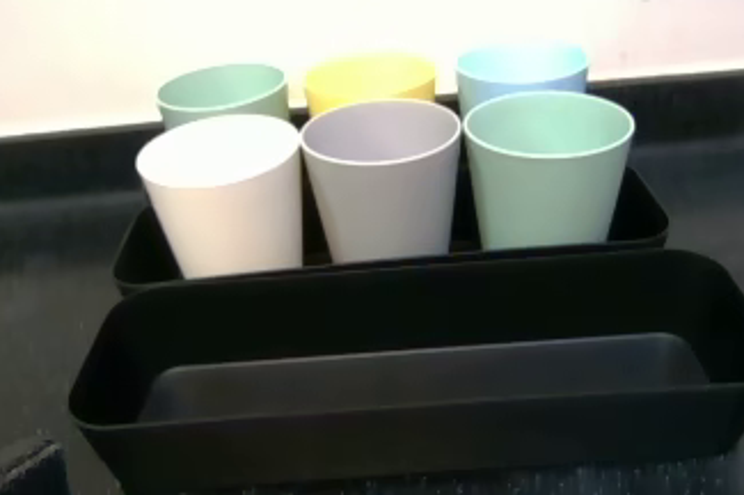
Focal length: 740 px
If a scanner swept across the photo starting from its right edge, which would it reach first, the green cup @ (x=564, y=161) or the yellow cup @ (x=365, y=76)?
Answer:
the green cup
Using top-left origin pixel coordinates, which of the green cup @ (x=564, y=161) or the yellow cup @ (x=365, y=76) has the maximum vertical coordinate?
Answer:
the green cup
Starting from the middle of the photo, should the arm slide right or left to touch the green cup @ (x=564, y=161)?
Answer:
right
